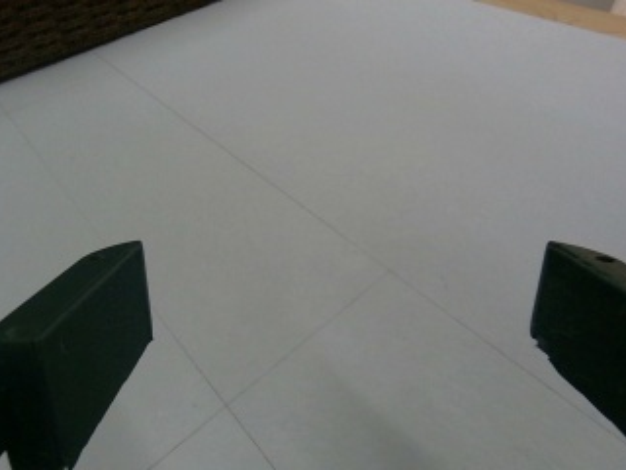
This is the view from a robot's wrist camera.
In the comparison between point (75, 316) and point (554, 69), the closer to the camera is point (75, 316).
In the comparison between point (18, 46) and point (28, 220), the closer to the camera is point (28, 220).
In the comparison between the basket located at (34, 30) and point (319, 265), the closer to the camera is point (319, 265).
The photo places point (286, 104) at a depth of 309 mm.
Taking depth into account, the basket located at (34, 30) and point (75, 316) are 387 mm apart.
